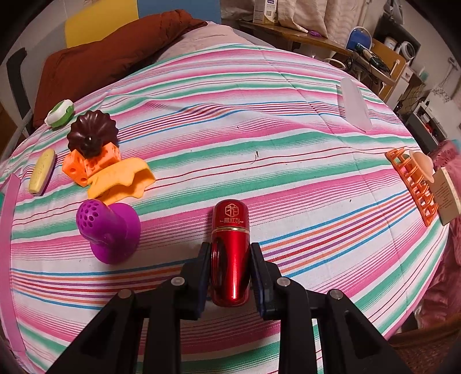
If the purple perforated toy were pushed sideways toward the image's middle, would it go right or left? Right
If the image were rotated by 180 degrees, would the purple perforated toy lie to the left or right of the red metal capsule at column 230, row 250? Right
